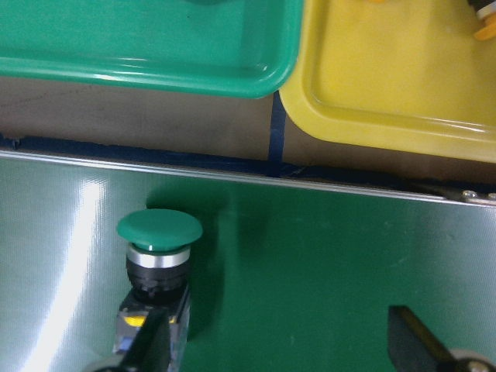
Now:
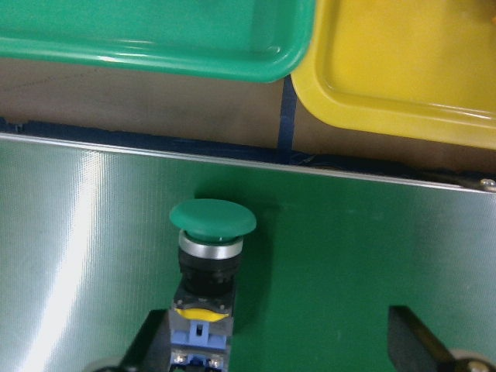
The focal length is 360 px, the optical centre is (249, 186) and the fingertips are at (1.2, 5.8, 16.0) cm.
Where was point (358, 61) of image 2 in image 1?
[345, 76]
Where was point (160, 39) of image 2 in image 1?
[153, 57]
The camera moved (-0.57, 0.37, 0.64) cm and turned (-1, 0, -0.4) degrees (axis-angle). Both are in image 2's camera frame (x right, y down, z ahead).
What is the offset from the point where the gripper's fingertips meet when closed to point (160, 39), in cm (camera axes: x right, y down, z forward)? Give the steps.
In image 1: (153, 57)
Lens distortion: small
Without the rotation = (153, 57) rotated by (1, 0, 0.4) degrees = (153, 49)
Disparity in y = 49 - 39 = 10 px
Pixels from centre = 49 - 186 = -137 px
Depth = (focal length * move down - pixels from centre * move ahead) / disparity = (360 * 0.37 - (-137) * 0.64) / 10 = (133.2 - (-87.68)) / 10 = 220.88 / 10 = 22.1 cm
Right of the camera = (x - centre x) * depth / focal length = (160 - 249) * 22.1 / 360 = -5.5 cm
Down from the camera = (y - centre y) * depth / focal length = (39 - 186) * 22.1 / 360 = -9.0 cm
Offset = (right, down, depth) - fingertips = (-5.5, -9.0, 22.1) - (1.2, 5.8, 16.0) = (-6.7, -14.8, 6.1) cm
Between the fingers? no
